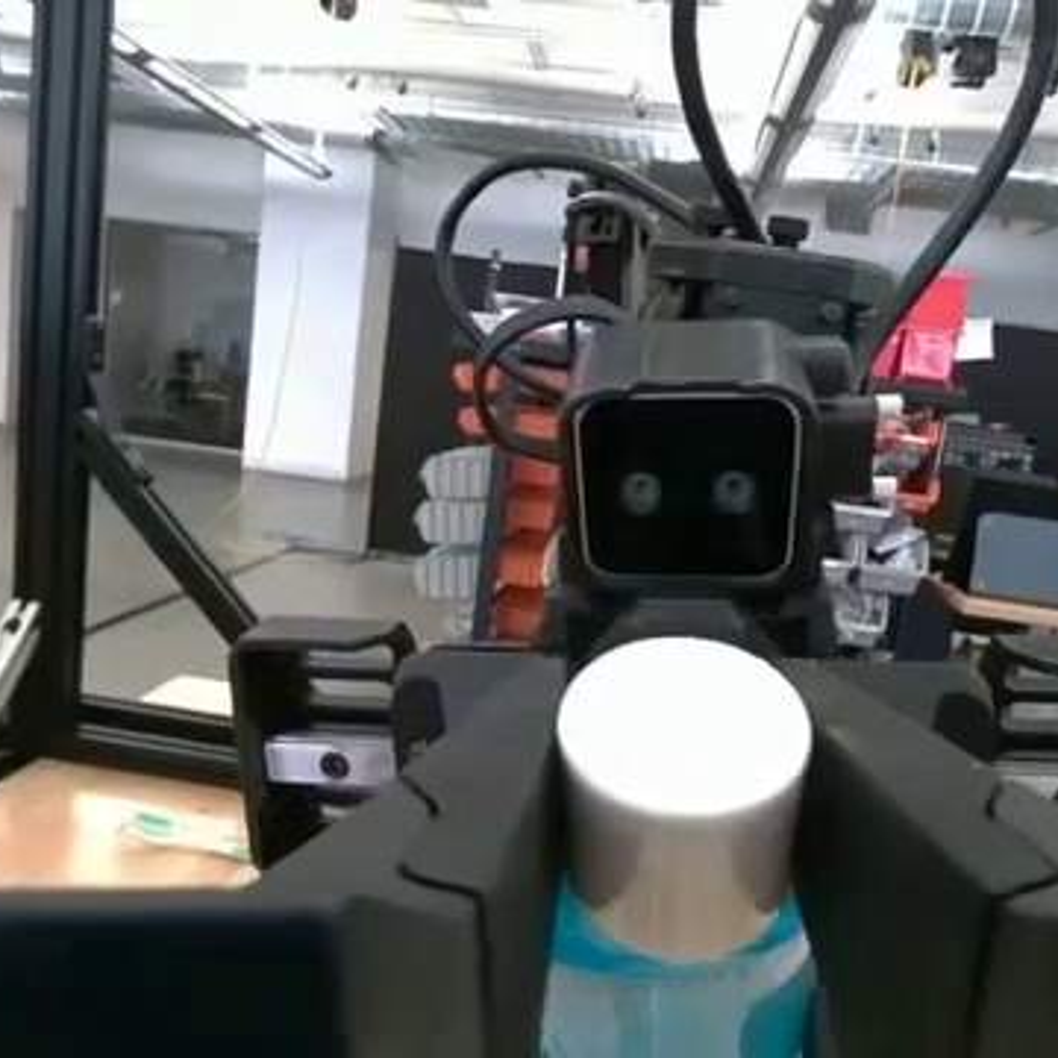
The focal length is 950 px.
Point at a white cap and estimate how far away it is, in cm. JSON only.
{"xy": [680, 730], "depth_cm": 8.6}
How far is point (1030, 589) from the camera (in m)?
2.068
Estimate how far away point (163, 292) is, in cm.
500.2
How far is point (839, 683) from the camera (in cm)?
9.6
